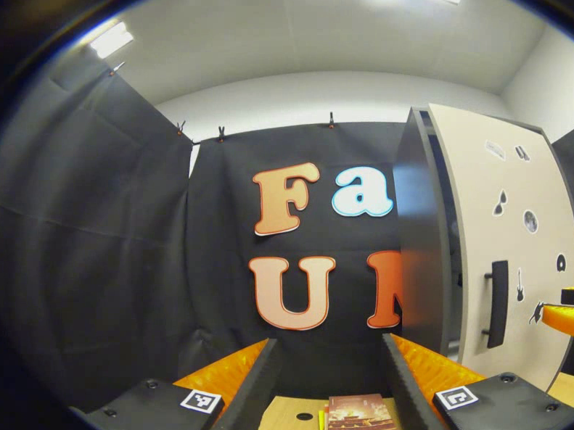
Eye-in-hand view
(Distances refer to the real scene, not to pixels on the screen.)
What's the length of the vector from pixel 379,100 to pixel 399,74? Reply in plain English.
The estimated distance from pixel 399,74 to pixel 379,100 is 0.59 metres.
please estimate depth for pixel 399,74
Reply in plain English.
Pixel 399,74 sits 1.66 metres from the camera.
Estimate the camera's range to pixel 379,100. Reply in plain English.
The range from the camera to pixel 379,100 is 1.57 metres.
